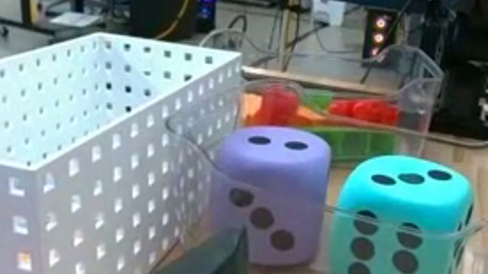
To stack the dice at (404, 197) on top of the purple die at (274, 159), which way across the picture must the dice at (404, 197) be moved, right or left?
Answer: left
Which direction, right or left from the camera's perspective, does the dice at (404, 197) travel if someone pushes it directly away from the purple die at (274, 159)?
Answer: right
